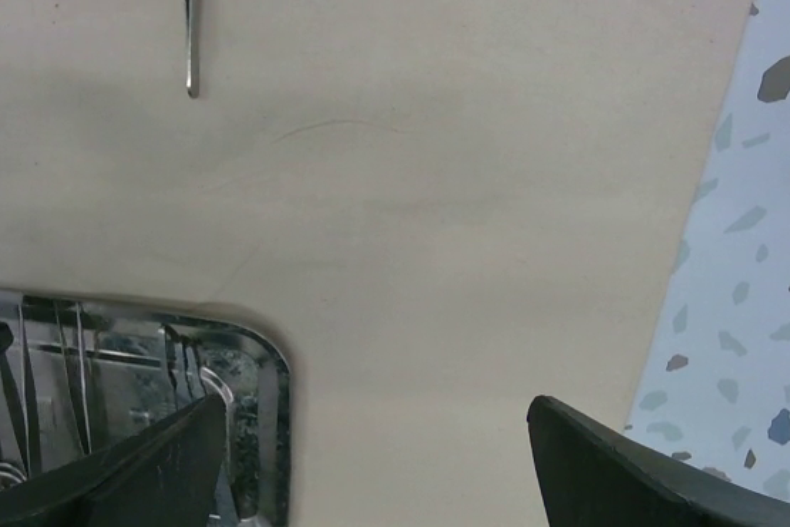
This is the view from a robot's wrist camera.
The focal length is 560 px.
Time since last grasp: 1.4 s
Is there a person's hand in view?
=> No, none is visible.
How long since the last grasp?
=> It has been 1.4 s since the last grasp.
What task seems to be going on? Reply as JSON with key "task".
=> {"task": "handling metal tools, perhaps placing them in a tray"}
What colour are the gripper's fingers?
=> The gripper's fingers are black.
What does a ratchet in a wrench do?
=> It lets the wrench turn a fastener in one direction while swinging back freely in the other.
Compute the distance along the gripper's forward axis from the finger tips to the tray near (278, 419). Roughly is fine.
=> I'd say 85 mm.
